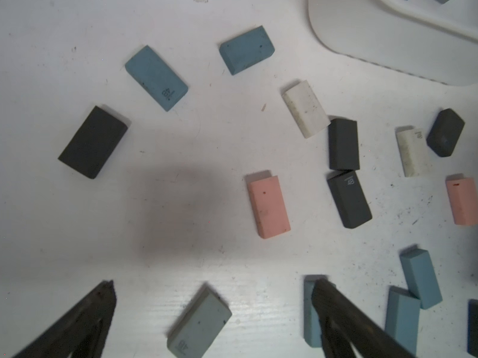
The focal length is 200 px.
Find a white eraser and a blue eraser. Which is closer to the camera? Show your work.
White eraser: at (303, 103), depth ≈ 17.9 cm
Blue eraser: at (145, 67), depth ≈ 15.6 cm
Comparison: 15.6 < 17.9
Closer: blue eraser
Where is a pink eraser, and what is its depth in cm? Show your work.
Position in the image: (267, 199)
Opposite edges: (253, 211), (284, 203)
Apparent size = √((284 - 253)² + (211 - 203)²) = 32 px
True size ≈ 2.6 cm
Distance from the camera = focal length × true size / apparent size = 200 × 2.6 / 32 = 16.2 cm
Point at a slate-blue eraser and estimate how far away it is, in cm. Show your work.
Position in the image: (422, 286)
Opposite edges: (406, 283), (435, 274)
Apparent size = √((435 - 406)² + (283 - 274)²) = 30 px
True size ≈ 2.7 cm
Distance from the camera = focal length × true size / apparent size = 200 × 2.7 / 30 = 18.0 cm
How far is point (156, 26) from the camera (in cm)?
17.0
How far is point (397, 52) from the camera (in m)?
0.182
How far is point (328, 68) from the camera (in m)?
0.199
